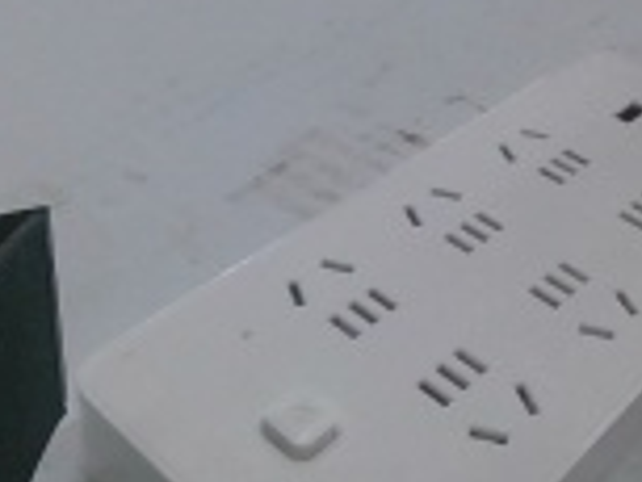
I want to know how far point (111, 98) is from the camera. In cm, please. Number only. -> 31.5
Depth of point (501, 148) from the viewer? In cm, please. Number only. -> 25.9
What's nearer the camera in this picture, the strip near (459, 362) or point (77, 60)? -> strip near (459, 362)
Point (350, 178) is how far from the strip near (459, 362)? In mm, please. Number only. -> 108
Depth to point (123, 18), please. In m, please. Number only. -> 0.359
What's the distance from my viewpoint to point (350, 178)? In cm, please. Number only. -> 29.2
